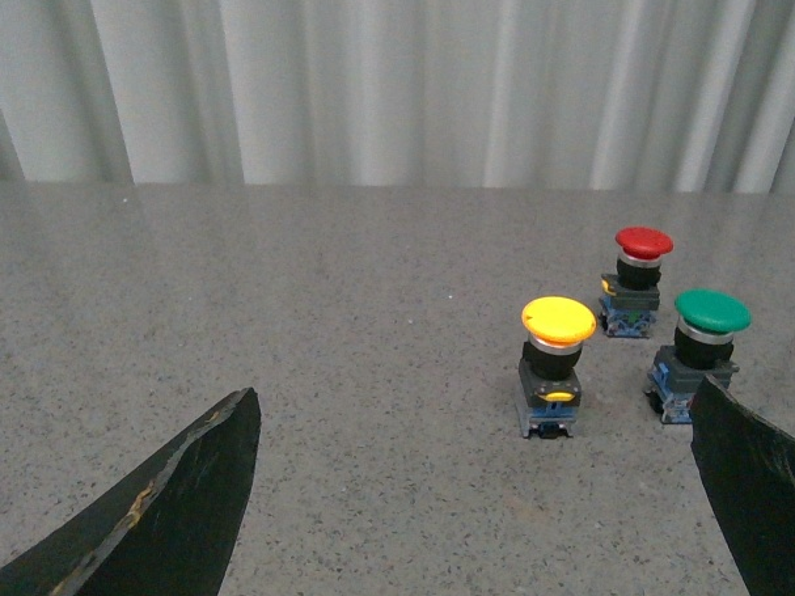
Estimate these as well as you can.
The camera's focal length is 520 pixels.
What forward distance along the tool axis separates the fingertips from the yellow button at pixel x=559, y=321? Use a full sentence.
Depth-wise, along the approach, the yellow button at pixel x=559, y=321 lies in front of the fingers by 15.1 centimetres.

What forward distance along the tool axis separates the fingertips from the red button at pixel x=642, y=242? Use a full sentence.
Depth-wise, along the approach, the red button at pixel x=642, y=242 lies in front of the fingers by 24.7 centimetres.

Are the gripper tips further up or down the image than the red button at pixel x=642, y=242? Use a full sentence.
In the image, the gripper tips appear further down.

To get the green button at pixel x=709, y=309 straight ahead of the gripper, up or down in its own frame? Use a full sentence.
To aim directly at the green button at pixel x=709, y=309, the end effector must shift, in its own frame, down.

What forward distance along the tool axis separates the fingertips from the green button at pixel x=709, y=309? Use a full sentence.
Depth-wise, along the approach, the green button at pixel x=709, y=309 lies in front of the fingers by 16.5 centimetres.

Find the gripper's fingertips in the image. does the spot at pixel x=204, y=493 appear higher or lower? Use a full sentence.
In the image, the spot at pixel x=204, y=493 appears lower than the gripper's fingertips.

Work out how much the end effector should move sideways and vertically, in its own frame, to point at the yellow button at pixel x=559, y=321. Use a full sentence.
To center the yellow button at pixel x=559, y=321 on the tool axis, the gripper moves 6.5 centimetres to the right and 8.1 centimetres down.

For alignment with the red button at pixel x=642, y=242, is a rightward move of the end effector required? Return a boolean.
True

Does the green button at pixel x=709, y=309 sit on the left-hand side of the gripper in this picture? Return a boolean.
False

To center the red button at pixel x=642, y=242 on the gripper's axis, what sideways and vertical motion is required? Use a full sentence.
To center the red button at pixel x=642, y=242 on the tool axis, the gripper moves 14.4 centimetres to the right and 8.0 centimetres down.

